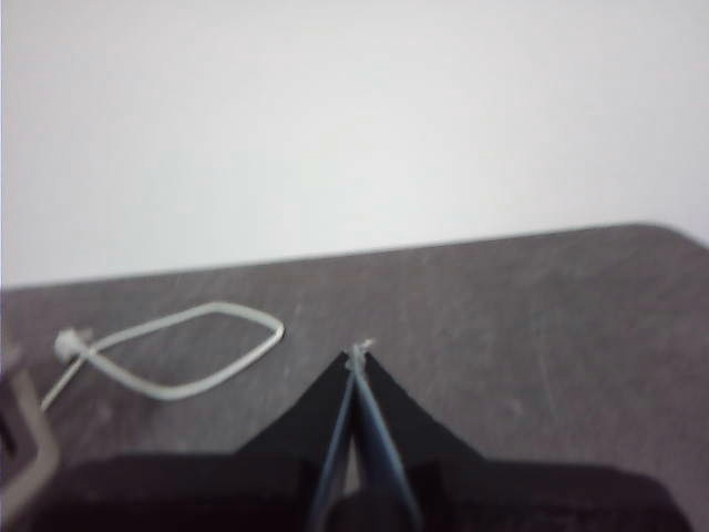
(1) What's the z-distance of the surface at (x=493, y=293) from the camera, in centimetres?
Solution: 60.6 cm.
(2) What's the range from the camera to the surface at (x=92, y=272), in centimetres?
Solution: 81.1 cm.
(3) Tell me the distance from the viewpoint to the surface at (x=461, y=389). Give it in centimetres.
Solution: 44.0 cm.
